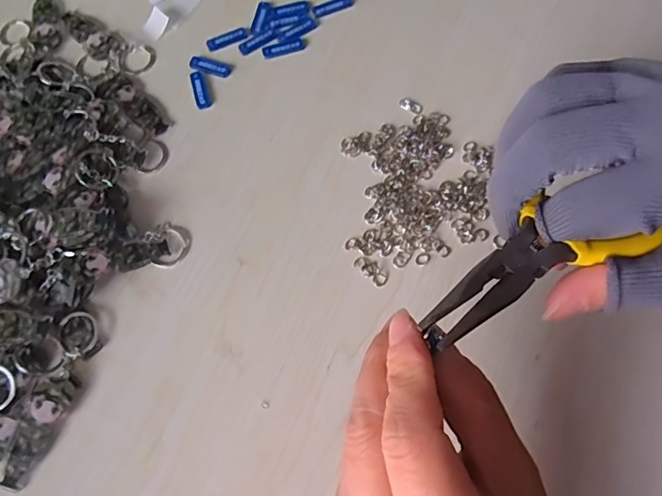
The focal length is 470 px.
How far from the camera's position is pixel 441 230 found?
28.5 cm

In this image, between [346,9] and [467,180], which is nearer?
[467,180]

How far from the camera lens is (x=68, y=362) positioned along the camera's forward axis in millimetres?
268

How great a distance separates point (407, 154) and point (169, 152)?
0.515ft

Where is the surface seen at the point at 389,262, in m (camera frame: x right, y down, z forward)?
(0.035, 0.009, 0.281)

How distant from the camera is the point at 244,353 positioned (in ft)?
0.876

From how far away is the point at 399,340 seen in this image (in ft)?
0.491

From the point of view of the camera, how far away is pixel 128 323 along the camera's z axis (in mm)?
277

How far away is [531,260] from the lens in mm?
164

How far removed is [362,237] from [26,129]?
9.02 inches

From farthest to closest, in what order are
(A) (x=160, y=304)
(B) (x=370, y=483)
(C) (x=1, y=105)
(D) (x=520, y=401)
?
(C) (x=1, y=105) → (A) (x=160, y=304) → (D) (x=520, y=401) → (B) (x=370, y=483)

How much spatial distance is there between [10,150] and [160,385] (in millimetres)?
188

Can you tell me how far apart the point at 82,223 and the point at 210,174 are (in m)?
0.082

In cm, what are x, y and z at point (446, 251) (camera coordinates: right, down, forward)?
(6.9, 0.2, 28.2)

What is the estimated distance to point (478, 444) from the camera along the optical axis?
5.83 inches

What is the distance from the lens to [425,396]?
134 millimetres

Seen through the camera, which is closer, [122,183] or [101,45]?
[122,183]

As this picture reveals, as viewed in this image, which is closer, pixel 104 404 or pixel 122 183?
pixel 104 404

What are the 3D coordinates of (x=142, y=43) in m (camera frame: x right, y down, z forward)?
(-0.138, -0.150, 0.347)

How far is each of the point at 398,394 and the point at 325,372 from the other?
0.128 m

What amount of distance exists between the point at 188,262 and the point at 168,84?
0.136 meters

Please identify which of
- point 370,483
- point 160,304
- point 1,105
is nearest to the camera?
point 370,483

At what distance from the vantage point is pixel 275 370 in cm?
26.3
